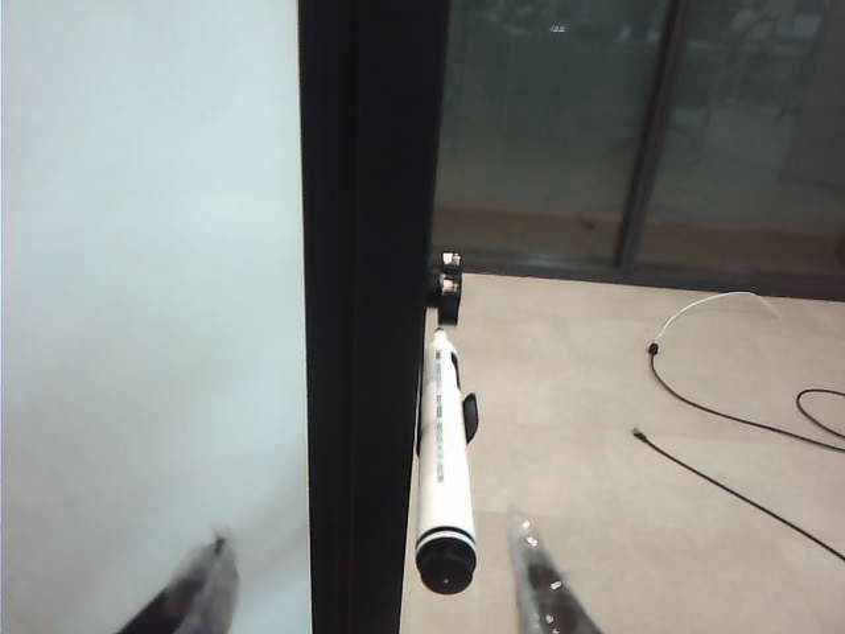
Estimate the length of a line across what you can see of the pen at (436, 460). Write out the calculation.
True span ≈ 1.4 cm
Edges: (419, 460), (466, 460)
Span in the image = 466 - 419 = 47 px
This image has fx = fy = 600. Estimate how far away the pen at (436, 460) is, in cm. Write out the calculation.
Distance from the camera = focal length · true span / span in the image = 600 · 1.4 / 47 = 17.9 cm
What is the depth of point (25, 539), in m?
0.23
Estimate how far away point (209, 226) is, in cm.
17.0
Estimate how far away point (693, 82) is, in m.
1.95
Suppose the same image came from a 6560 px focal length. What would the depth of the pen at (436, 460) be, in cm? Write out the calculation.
Distance from the camera = focal length · true span / span in the image = 6560 · 1.4 / 47 = 195.4 cm
